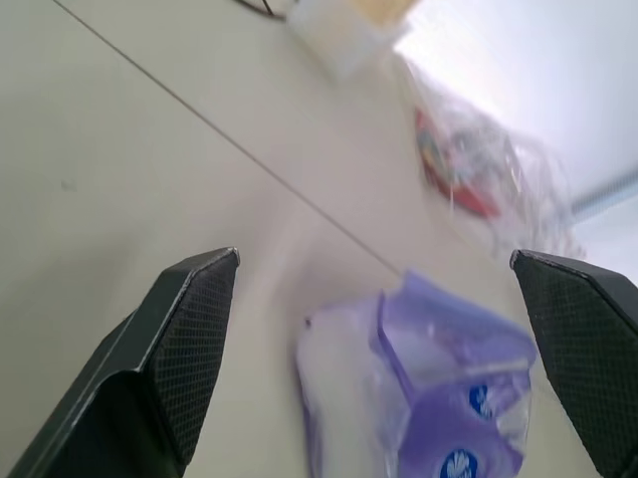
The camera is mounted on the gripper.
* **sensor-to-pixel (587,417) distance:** 73 millimetres.
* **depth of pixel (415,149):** 466 millimetres.
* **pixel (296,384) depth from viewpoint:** 195 millimetres.
